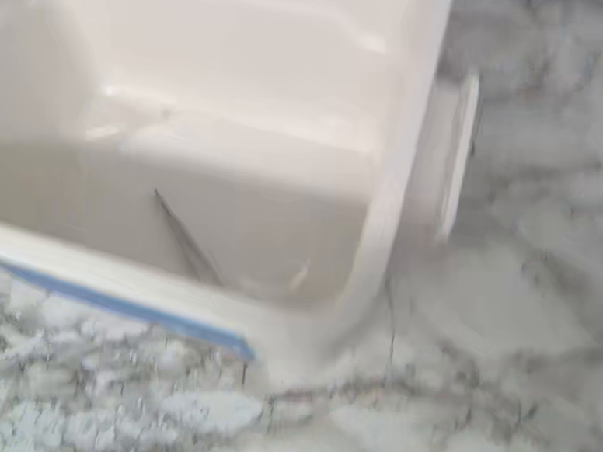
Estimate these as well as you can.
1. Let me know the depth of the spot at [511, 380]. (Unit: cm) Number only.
35.3
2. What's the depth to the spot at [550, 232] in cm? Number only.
39.9
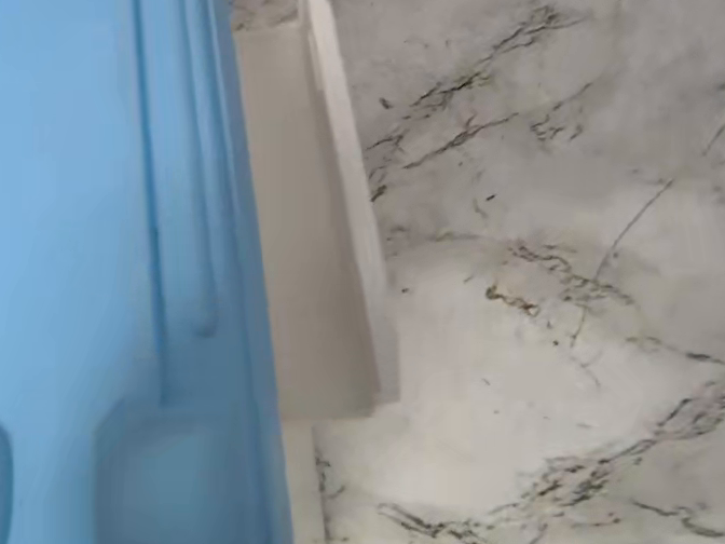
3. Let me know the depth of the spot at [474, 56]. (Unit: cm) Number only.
32.4
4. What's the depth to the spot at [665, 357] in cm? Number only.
28.2
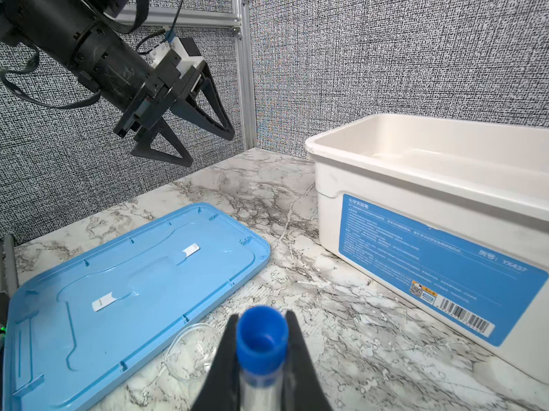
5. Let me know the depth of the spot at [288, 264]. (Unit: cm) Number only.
37.2
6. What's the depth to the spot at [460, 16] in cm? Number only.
46.4
